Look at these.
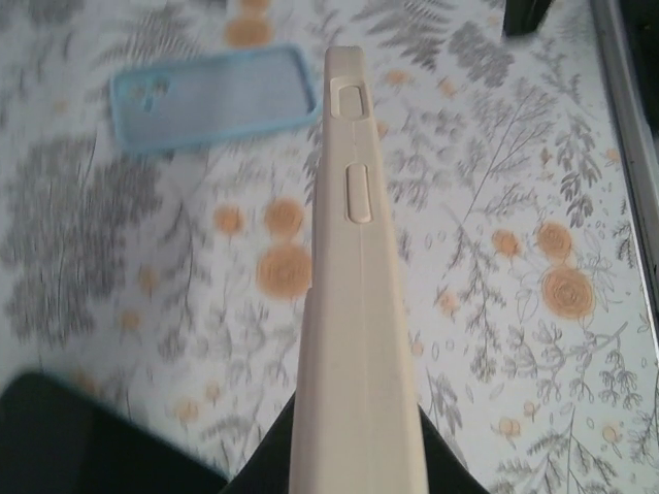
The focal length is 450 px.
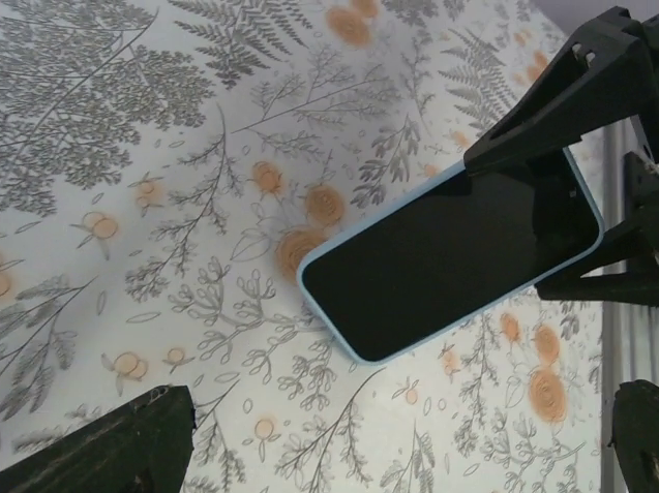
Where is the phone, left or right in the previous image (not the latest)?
left

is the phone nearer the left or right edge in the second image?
right

